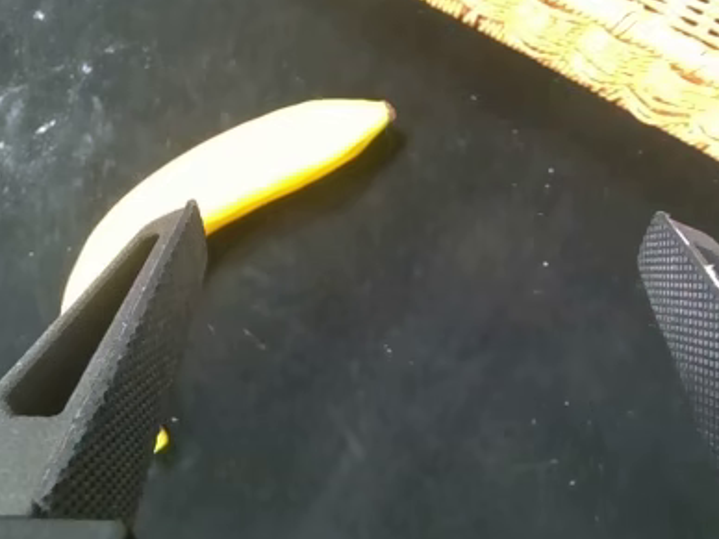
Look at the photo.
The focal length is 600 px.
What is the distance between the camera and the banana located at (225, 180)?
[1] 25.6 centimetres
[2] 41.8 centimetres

1

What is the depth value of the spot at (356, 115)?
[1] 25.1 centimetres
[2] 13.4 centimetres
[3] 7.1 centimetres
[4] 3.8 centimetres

1

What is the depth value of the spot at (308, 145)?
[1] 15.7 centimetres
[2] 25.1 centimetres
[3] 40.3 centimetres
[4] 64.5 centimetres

2

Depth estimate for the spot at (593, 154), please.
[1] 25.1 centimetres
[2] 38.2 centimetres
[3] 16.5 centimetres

1

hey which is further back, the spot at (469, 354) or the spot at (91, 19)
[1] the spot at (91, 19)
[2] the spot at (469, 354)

1

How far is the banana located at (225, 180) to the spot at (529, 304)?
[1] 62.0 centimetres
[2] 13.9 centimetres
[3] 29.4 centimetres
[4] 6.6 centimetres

2

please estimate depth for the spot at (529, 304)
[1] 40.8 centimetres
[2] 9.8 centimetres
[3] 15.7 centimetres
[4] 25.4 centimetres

4

